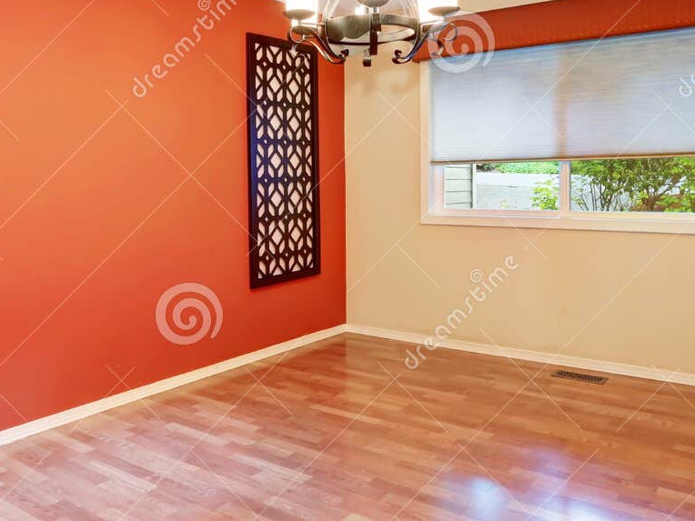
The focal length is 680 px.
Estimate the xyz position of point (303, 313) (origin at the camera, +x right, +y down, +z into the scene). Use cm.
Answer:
(-33, 38, 509)

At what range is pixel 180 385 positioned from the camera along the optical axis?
4.13 m

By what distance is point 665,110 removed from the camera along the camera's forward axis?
13.4ft

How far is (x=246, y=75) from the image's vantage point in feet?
14.5

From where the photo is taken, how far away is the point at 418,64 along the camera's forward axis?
4.93m

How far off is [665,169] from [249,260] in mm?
2706

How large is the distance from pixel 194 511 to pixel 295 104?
305 cm

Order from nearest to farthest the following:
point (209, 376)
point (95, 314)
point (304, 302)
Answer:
point (95, 314) → point (209, 376) → point (304, 302)

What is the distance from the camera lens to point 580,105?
4317 mm

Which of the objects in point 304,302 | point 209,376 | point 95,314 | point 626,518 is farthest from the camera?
point 304,302

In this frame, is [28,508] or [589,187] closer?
[28,508]

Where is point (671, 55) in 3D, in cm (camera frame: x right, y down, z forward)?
(193, -123, 402)

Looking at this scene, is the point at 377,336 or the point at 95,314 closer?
the point at 95,314

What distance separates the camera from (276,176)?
4755mm

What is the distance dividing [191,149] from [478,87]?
6.74 ft

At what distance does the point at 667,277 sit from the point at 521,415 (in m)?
1.35

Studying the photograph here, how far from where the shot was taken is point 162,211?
13.0 ft

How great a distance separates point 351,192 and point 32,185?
264 centimetres

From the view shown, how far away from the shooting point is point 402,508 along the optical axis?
265 centimetres

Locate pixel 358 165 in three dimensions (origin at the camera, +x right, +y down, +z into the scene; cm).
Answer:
(9, -76, 534)

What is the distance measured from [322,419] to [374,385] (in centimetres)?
63

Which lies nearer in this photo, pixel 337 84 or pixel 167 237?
pixel 167 237

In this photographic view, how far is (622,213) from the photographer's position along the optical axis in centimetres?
436
